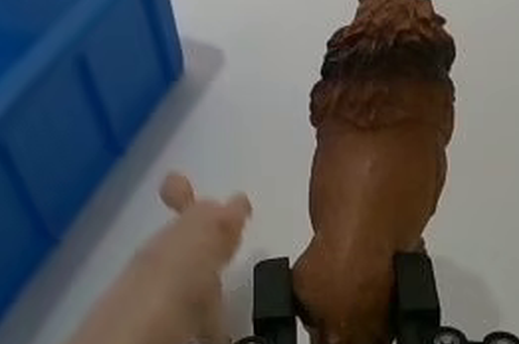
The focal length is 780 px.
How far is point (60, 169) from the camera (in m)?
0.277
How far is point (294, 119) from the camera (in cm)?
32.6
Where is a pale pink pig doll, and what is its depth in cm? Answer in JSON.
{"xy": [137, 339], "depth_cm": 19.5}
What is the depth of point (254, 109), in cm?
33.2
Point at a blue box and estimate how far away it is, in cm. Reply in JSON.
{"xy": [117, 72], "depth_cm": 30.1}
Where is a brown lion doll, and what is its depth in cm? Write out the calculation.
Location: (377, 141)
Endpoints: (310, 204), (432, 216)
Size in the image = sqrt((432 - 310)^2 + (216 - 204)^2) = 123 px
Actual size: about 2.6 cm
Depth = focal length * actual size / size in the image = 780 * 2.6 / 123 = 16.5 cm
